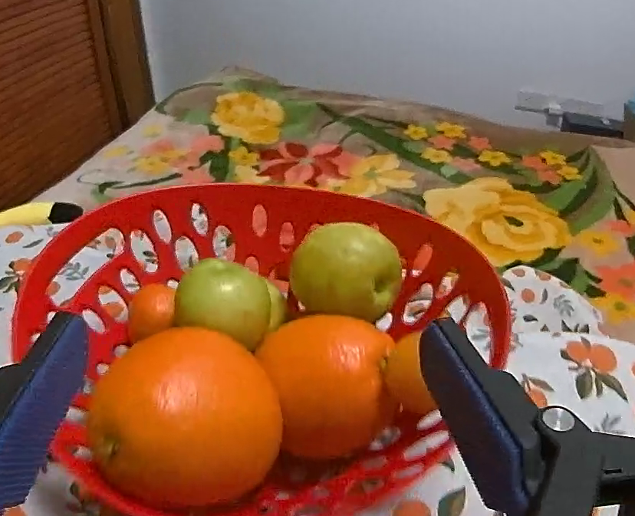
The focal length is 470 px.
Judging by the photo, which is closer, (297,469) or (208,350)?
(208,350)

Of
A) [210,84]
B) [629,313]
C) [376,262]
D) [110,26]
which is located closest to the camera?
[376,262]

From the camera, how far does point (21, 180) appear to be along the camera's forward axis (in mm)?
944

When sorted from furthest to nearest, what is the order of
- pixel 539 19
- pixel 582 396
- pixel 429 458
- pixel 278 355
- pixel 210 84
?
pixel 539 19
pixel 210 84
pixel 582 396
pixel 278 355
pixel 429 458

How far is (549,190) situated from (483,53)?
3.654ft

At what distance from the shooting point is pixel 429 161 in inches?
43.07

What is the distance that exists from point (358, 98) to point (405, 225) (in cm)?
111.9

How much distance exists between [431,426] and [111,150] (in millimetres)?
1082

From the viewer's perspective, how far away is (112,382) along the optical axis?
0.166 meters

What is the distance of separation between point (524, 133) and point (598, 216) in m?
0.397

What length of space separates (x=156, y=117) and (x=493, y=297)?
1.171 meters

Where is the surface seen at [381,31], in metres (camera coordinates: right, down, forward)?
(0.300, -0.963, 1.867)

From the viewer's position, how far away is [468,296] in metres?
0.241

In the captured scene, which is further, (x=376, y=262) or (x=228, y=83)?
(x=228, y=83)

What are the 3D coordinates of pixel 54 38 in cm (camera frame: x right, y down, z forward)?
(-64.3, -52.9, 93.7)

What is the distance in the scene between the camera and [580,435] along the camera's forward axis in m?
0.076

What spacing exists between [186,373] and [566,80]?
2.128 m

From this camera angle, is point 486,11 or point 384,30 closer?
point 486,11

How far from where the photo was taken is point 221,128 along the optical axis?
1168 mm

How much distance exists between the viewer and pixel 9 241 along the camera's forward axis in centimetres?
41.5

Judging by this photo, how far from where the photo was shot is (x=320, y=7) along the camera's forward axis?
1.859m

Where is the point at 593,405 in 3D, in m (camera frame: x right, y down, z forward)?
(0.188, 0.105, 0.270)

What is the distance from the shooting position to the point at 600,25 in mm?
1564
